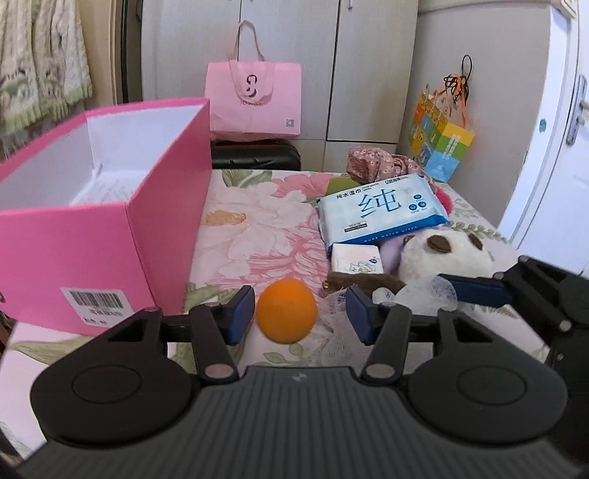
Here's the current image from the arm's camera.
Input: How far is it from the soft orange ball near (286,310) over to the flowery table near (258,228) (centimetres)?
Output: approx. 13.2cm
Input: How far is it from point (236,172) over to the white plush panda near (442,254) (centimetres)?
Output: approx. 30.1cm
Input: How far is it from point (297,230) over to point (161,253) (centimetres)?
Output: approx. 16.0cm
